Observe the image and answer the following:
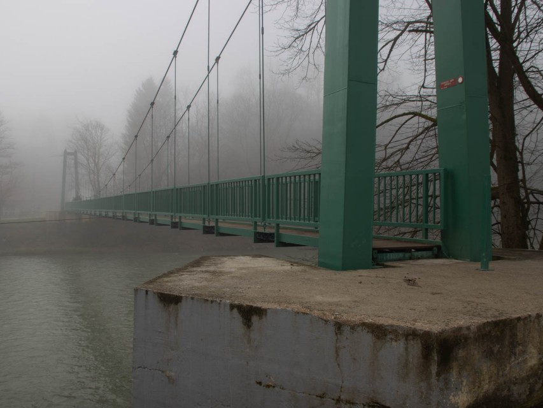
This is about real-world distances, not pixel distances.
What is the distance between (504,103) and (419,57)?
2038mm

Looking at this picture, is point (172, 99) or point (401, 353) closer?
point (401, 353)

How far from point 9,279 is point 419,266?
16219mm

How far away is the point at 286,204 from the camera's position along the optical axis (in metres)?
5.17

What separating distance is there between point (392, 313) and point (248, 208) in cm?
412

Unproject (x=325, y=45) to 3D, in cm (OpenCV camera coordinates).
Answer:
(53, -154, 424)

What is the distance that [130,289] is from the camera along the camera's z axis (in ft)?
45.2

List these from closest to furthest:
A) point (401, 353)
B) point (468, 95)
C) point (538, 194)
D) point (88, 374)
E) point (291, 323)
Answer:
point (401, 353)
point (291, 323)
point (468, 95)
point (88, 374)
point (538, 194)

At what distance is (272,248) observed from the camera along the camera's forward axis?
28.4 m

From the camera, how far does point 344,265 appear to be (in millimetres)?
3836

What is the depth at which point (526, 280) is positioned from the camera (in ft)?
10.9

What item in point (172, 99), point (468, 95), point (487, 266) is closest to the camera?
point (487, 266)

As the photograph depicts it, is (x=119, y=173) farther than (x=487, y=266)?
Yes

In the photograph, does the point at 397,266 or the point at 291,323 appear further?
the point at 397,266

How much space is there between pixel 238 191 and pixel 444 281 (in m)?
3.82

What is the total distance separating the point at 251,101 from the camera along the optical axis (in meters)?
33.4

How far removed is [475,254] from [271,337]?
3.01 m

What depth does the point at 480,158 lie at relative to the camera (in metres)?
4.70

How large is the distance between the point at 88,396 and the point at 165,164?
4110 cm

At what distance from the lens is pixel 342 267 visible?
12.5 ft

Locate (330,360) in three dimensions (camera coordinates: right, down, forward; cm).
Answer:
(29, 78, 217)

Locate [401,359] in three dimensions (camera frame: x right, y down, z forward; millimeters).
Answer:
(578, 693, 1944)

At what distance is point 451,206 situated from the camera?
479 cm
